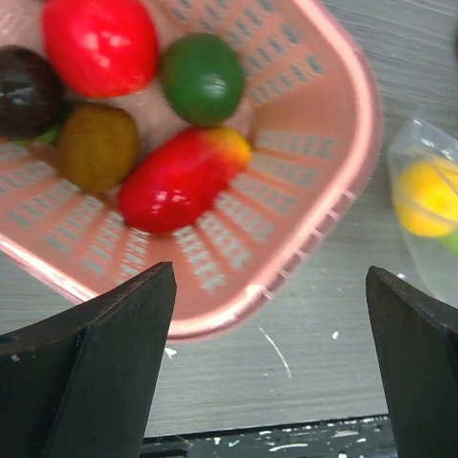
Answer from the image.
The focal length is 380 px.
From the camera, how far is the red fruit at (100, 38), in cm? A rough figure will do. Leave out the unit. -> 24
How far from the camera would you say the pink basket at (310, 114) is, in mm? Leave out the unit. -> 247
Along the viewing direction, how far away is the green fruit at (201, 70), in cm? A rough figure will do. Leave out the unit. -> 26
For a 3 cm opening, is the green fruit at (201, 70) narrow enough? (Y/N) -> N
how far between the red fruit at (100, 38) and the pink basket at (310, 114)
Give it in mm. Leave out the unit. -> 145
